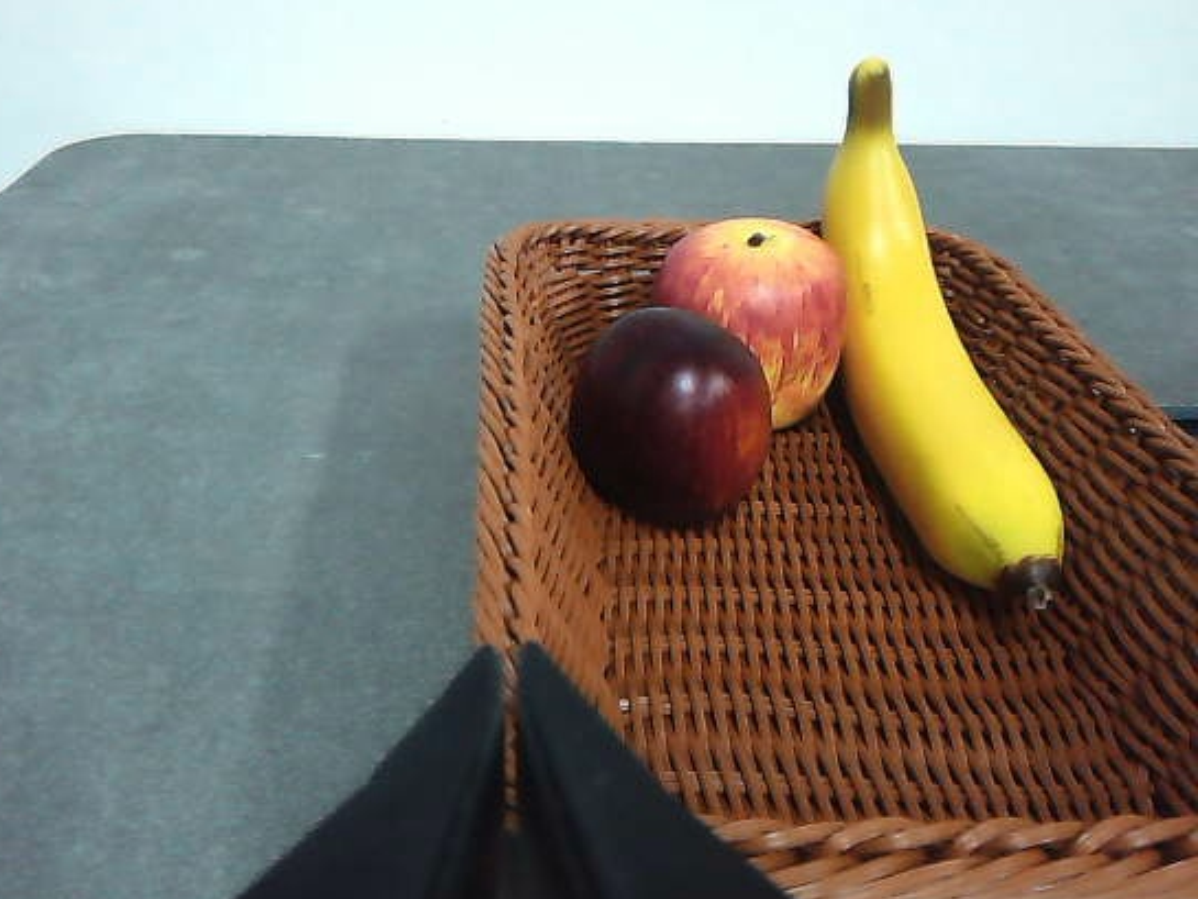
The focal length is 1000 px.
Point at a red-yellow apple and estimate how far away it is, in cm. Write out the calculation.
Position in the image: (755, 273)
Endpoints: (698, 229), (834, 370)
Span in pixels = sqrt((834 - 698)^2 + (370 - 229)^2) = 196 px
Physical span: about 7.0 cm
Depth = focal length * physical span / span in pixels = 1000 * 7.0 / 196 = 35.7 cm
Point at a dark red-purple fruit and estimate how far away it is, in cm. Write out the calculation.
Position in the image: (673, 405)
Endpoints: (578, 370), (764, 463)
Span in pixels = sqrt((764 - 578)^2 + (463 - 370)^2) = 208 px
Physical span: about 6.6 cm
Depth = focal length * physical span / span in pixels = 1000 * 6.6 / 208 = 31.7 cm
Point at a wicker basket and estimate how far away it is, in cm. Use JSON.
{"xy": [922, 752], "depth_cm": 25.4}
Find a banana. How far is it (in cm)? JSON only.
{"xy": [966, 478], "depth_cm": 29.4}
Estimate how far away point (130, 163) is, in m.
0.655
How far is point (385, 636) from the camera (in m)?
0.293
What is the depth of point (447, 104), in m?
0.689
